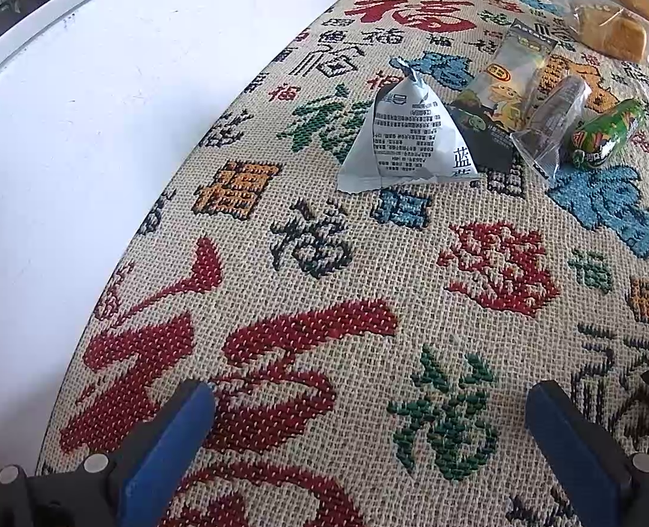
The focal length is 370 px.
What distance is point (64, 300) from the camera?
119 mm

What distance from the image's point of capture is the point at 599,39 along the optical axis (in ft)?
0.746

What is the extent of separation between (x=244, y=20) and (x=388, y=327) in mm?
190

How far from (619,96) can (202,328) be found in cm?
31.8

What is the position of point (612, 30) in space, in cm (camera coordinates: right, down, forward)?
(25.8, -22.6, 21.4)

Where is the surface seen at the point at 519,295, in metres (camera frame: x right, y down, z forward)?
(0.070, 0.011, 0.121)

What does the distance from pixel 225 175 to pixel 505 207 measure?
0.128 meters

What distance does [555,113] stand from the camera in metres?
0.156

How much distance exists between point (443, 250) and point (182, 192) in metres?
0.121

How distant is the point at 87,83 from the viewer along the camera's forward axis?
0.337 ft

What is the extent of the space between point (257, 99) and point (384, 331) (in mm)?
160

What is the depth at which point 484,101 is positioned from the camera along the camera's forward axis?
16.6 centimetres

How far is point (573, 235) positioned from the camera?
13.2 centimetres

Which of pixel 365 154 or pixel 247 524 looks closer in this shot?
pixel 247 524

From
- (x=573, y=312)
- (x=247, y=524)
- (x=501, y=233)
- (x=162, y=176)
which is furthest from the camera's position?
(x=162, y=176)

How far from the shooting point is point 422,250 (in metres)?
0.135

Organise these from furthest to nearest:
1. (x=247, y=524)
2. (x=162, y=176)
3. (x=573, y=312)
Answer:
1. (x=162, y=176)
2. (x=573, y=312)
3. (x=247, y=524)

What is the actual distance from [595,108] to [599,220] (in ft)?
0.376

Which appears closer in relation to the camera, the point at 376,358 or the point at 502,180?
the point at 376,358

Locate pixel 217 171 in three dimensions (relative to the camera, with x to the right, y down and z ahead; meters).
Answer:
(-0.053, -0.044, 0.171)

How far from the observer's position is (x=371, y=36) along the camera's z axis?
242 millimetres

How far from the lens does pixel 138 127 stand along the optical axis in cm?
13.8

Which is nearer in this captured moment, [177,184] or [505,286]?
[505,286]
